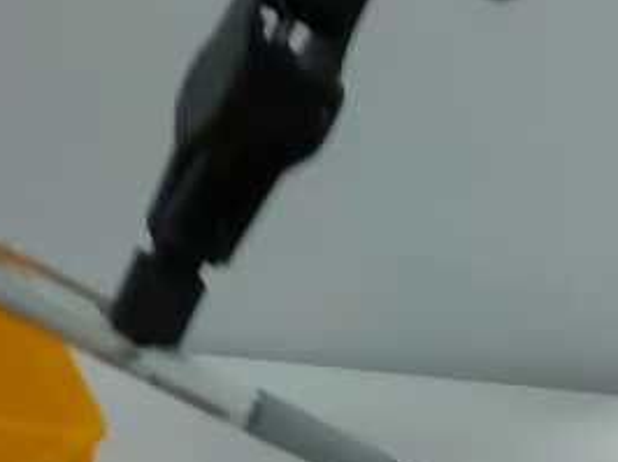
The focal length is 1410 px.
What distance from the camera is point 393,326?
2.620 ft

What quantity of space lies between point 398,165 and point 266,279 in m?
0.099

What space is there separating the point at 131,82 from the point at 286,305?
0.510 feet

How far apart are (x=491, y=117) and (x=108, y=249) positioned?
231 mm

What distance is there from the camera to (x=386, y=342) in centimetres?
80.1

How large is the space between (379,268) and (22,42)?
243mm

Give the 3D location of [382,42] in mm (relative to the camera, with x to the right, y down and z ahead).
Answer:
(39, -101, 772)

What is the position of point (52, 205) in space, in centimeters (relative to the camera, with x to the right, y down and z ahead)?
(-15.1, -1.5, 82.4)

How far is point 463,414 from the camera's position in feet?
2.358

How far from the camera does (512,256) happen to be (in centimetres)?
78.1

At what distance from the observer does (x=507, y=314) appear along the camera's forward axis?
78.7 centimetres

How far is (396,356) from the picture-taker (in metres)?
0.801

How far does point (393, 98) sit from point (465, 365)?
153 mm

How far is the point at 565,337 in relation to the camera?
0.784 meters

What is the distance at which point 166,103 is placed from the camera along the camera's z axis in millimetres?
800

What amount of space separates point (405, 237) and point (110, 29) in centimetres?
20.4

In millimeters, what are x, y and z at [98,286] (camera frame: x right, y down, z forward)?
(-124, 33, 828)

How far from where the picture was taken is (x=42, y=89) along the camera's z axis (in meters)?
0.812
